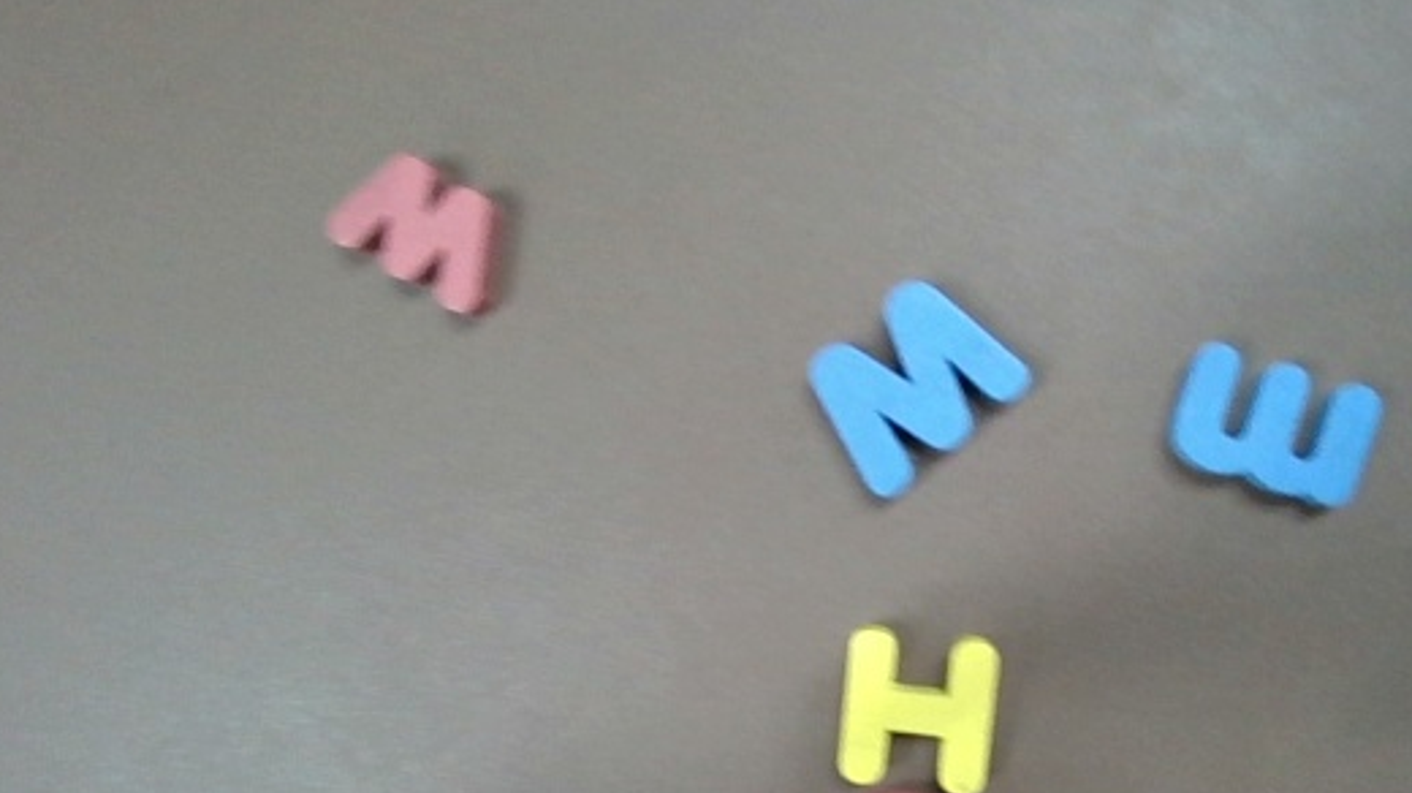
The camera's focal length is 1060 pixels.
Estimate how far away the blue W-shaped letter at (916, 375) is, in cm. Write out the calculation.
True span ~ 3.5 cm
Edge pixels: (839, 439), (977, 326)
Span in the image = sqrt((977 - 839)**2 + (439 - 326)**2) = 178 px
Distance = focal length * true span / span in the image = 1060 * 3.5 / 178 = 20.8 cm
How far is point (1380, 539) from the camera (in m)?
0.208
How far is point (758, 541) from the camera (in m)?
0.220
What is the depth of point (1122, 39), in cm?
20.8
